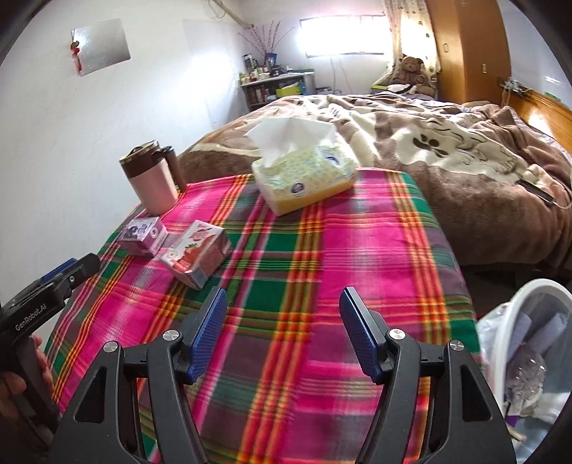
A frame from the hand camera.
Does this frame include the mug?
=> yep
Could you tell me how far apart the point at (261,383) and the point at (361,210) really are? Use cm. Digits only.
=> 23.1
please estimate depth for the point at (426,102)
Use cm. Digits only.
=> 105.5
